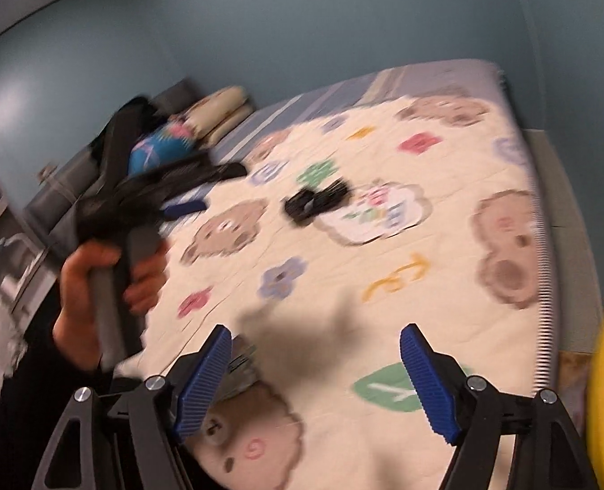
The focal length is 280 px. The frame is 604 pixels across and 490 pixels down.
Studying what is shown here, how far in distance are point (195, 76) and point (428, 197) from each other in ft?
8.273

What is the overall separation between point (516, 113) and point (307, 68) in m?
1.397

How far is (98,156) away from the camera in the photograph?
1301mm

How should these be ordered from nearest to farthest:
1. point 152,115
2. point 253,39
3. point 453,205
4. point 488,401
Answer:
point 488,401 → point 453,205 → point 152,115 → point 253,39

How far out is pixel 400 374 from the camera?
216mm

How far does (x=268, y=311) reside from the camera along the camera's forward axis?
1.191 ft

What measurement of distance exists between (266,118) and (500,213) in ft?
5.263

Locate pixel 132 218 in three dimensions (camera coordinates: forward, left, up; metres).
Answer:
(0.187, 0.134, 0.022)

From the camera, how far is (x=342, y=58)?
1.458 metres

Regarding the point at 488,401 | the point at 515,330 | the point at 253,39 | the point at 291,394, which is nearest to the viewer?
the point at 488,401

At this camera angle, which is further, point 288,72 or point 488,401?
point 288,72

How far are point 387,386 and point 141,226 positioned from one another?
25.7 cm

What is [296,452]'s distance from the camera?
194 millimetres

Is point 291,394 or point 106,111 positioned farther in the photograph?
point 106,111

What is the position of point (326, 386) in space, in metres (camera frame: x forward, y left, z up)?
(0.243, -0.022, -0.138)

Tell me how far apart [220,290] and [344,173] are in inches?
12.75

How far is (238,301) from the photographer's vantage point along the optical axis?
41.0 cm

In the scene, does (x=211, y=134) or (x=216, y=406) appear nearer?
(x=216, y=406)

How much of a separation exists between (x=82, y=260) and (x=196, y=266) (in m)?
0.395

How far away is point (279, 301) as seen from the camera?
1.211ft

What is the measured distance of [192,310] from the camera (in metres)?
0.436

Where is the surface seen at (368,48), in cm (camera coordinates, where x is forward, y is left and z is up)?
(133.2, -38.5, 121.0)

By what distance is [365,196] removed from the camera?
0.447m
